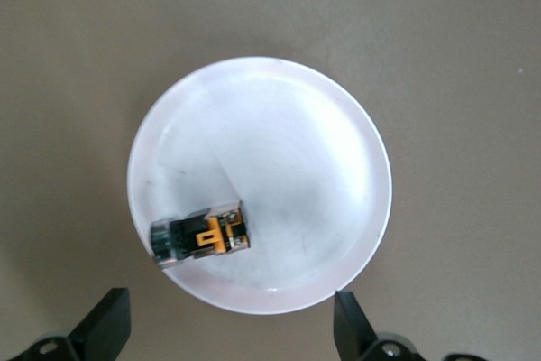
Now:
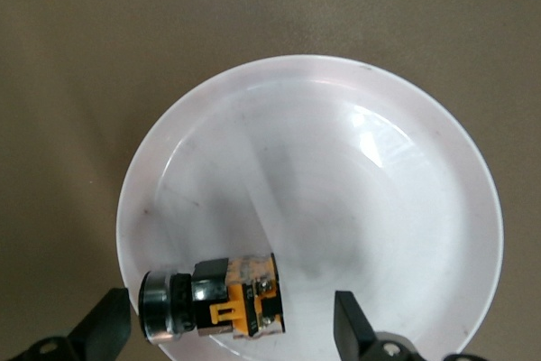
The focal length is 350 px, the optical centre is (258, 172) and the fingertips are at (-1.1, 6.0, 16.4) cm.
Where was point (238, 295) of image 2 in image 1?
[215, 225]
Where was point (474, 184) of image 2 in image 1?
[367, 131]
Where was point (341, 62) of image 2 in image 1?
[263, 60]
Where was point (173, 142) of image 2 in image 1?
[160, 130]
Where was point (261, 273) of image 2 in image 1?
[230, 210]
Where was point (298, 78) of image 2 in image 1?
[239, 74]
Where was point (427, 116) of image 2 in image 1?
[329, 89]
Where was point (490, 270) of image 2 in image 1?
[386, 191]
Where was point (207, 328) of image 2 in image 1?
[198, 251]
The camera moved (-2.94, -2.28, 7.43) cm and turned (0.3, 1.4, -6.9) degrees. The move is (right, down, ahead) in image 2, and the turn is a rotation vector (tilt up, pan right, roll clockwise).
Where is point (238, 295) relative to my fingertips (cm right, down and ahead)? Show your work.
Match in image 1: (215, 225)
Lens distortion: small
Without the rotation = (215, 225) rotated by (-0.3, -1.4, 6.9) degrees = (200, 221)
Parallax in y = 221 - 295 = -74 px
Pixels from centre = 221 - 172 = 49 px
Depth = (focal length · move down - pixels from centre · move ahead) / parallax = (350 · (-2.28) - 49 · 7.43) / (-74) = (-798 - 364.07) / (-74) = -1162.07 / (-74) = 15.7 cm
Right of the camera = (x - centre x) · depth / focal length = (238 - 258) · 15.7 / 350 = -0.9 cm
Down from the camera = (y - centre y) · depth / focal length = (295 - 172) · 15.7 / 350 = 5.5 cm
Offset = (right, down, depth) - fingertips = (-0.9, 5.5, 15.7) - (-1.1, 6.0, 16.4) = (0.2, -0.5, -0.7) cm
Would the fingertips close on that exact spot? yes
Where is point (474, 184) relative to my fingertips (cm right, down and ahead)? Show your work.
Match in image 1: (367, 131)
Lens distortion: small
Without the rotation = (367, 131) rotated by (-0.3, -1.4, 6.9) degrees = (362, 146)
Parallax in x = 362 - 474 = -112 px
Pixels from centre = 362 - 258 = 104 px
Depth = (focal length · move right - pixels from centre · move ahead) / parallax = (350 · (-2.94) - 104 · 7.43) / (-112) = (-1029 - 772.72) / (-112) = -1801.72 / (-112) = 16.1 cm
Right of the camera ≈ 10.1 cm
Down from the camera ≈ 0.6 cm
Offset = (right, down, depth) - fingertips = (10.1, 0.6, 16.1) - (-1.1, 6.0, 16.4) = (11.2, -5.4, -0.3) cm
Would the fingertips close on that exact spot? no
